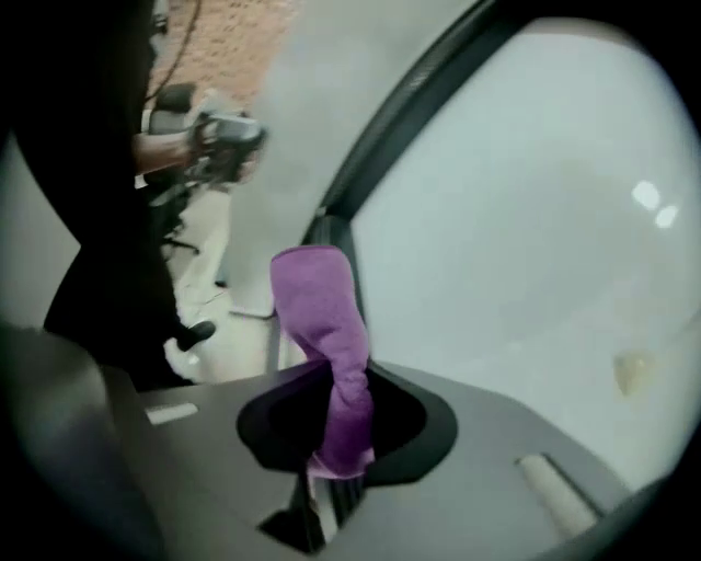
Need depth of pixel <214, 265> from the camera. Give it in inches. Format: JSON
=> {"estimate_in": 43.9}
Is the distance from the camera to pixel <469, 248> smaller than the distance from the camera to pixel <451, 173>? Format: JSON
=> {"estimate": true}
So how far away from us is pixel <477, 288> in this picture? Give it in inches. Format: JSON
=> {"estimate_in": 5.6}
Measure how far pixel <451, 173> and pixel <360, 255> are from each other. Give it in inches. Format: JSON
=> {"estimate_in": 9.1}
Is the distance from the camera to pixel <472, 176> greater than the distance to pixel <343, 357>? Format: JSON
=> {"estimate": true}
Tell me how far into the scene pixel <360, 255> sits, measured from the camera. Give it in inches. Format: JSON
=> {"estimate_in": 14.2}
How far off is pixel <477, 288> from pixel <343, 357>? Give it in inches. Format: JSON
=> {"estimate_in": 5.8}
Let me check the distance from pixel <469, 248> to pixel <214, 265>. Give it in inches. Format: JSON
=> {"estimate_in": 61.8}
